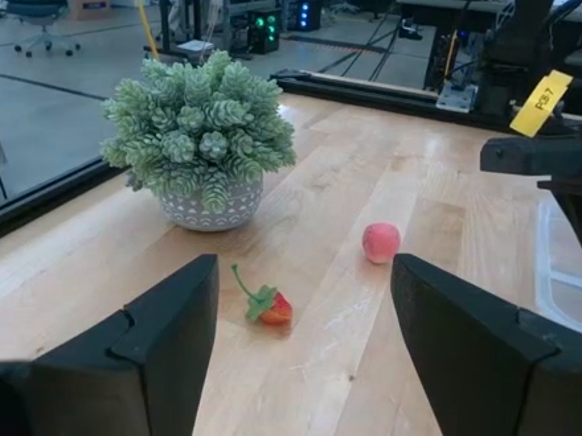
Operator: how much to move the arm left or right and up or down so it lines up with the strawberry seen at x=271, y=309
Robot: Left by 0.4 inches, then down by 4.1 inches
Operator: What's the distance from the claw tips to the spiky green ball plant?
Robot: Approximately 8.6 inches
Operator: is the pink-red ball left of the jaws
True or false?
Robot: False
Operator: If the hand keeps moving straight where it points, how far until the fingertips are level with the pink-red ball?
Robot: Approximately 8.4 inches
